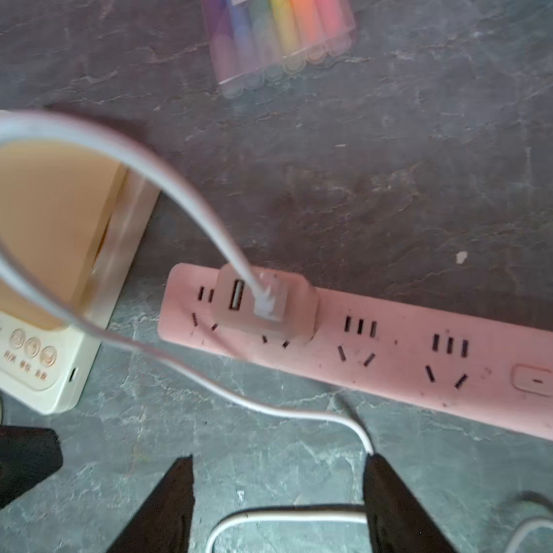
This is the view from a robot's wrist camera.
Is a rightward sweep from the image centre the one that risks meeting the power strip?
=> Yes
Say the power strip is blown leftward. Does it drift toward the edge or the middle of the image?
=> The middle
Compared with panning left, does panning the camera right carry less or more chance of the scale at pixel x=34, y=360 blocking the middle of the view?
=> Less
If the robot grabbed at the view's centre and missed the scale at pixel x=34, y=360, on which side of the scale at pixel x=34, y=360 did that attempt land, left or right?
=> Right
